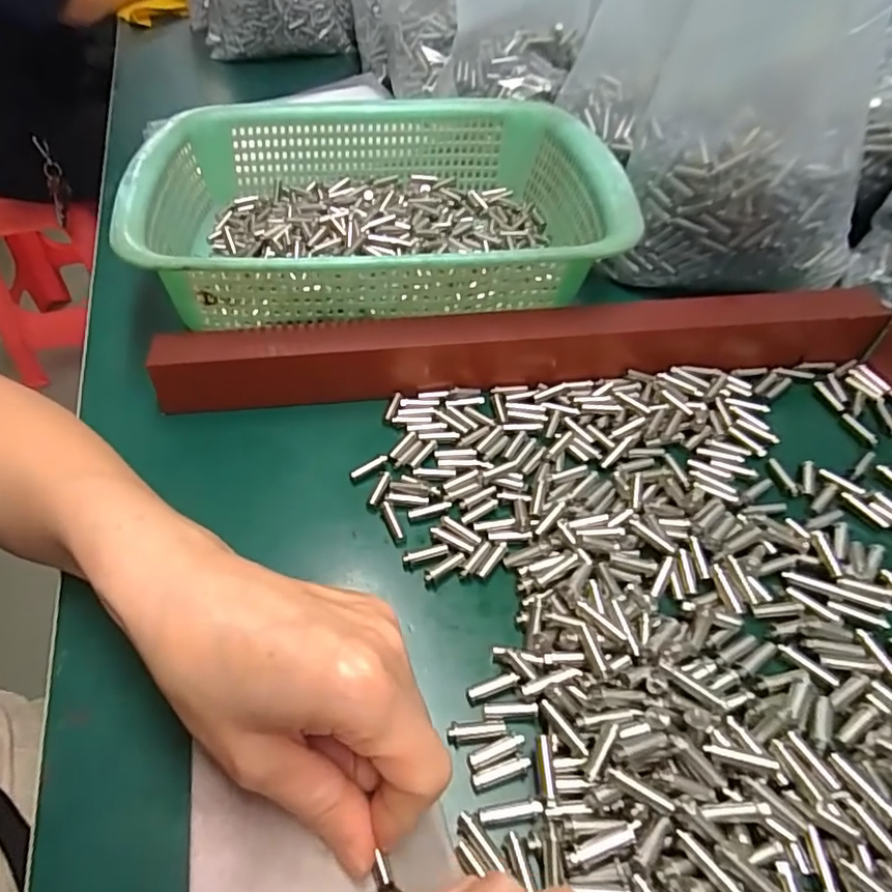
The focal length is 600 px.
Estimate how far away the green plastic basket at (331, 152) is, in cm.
40.1
